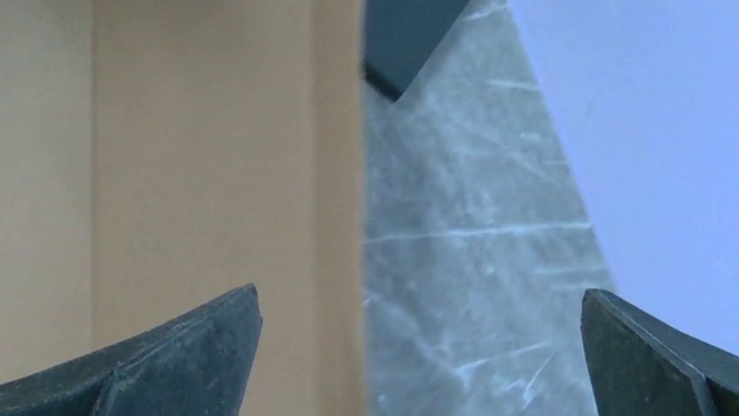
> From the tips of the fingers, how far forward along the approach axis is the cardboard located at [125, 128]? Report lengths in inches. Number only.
7.5
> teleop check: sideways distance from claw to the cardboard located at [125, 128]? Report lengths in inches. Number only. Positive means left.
+7.6
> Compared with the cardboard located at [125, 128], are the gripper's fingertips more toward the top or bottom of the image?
bottom
